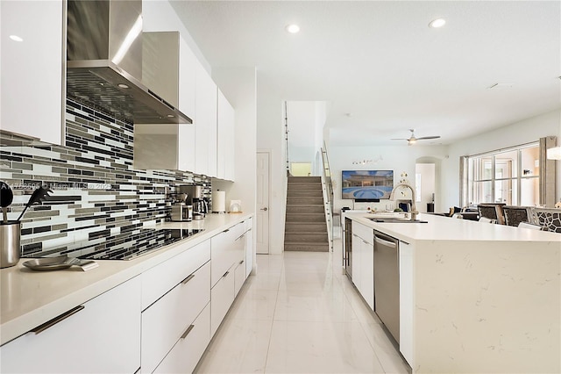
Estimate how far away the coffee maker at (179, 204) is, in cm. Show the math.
Edge pixels: (181, 191), (181, 221)
True span: about 29.4 cm
Span in the image = 221 - 191 = 30 px
Focal length: about 310 px
Depth = focal length * true span / span in the image = 310 * 29.4 / 30 = 303.8 cm
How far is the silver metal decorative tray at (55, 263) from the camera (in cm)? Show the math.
Edge pixels: (22, 263), (97, 263)
True span: about 26.7 cm
Span in the image = 97 - 22 = 75 px
Depth = focal length * true span / span in the image = 310 * 26.7 / 75 = 110.4 cm
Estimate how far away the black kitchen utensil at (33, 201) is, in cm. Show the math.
Edge pixels: (17, 220), (51, 189)
True span: about 18.0 cm
Span in the image = sqrt((51 - 17)^2 + (220 - 189)^2) = 46 px
Depth = focal length * true span / span in the image = 310 * 18.0 / 46 = 121.3 cm
